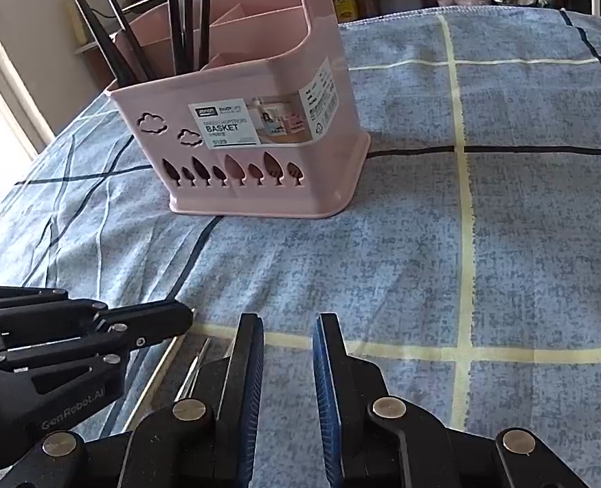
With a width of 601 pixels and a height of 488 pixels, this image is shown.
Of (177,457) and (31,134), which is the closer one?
(177,457)

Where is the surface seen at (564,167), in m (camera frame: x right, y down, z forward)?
(0.169, -0.047, 0.229)

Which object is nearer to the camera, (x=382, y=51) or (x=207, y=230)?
(x=207, y=230)

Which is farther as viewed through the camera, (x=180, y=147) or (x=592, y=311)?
(x=180, y=147)

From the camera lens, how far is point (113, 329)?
0.182 m

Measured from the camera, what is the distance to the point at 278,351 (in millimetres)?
204

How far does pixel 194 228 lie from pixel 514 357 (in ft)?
0.716

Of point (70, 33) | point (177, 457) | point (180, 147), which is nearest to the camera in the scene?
point (177, 457)

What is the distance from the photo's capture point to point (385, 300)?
204 mm

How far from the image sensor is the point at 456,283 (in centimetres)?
20.0

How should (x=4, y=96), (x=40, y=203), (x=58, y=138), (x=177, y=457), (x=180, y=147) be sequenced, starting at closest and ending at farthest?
(x=177, y=457) → (x=180, y=147) → (x=40, y=203) → (x=58, y=138) → (x=4, y=96)

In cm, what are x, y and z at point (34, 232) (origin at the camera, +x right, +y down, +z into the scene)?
(-26.0, -0.9, 35.6)

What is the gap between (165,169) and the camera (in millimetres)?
290

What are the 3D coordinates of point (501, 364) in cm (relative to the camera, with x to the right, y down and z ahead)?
(8.7, 5.3, 16.3)

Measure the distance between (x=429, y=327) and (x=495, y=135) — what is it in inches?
6.26

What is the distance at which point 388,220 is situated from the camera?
240mm

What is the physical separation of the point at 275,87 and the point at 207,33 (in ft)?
0.202

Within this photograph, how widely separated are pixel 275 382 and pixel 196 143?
155mm

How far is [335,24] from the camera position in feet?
0.783

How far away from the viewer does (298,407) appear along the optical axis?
17.9 centimetres

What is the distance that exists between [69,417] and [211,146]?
0.592 ft

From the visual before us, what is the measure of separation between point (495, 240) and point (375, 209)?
77mm

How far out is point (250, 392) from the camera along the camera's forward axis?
0.088 m
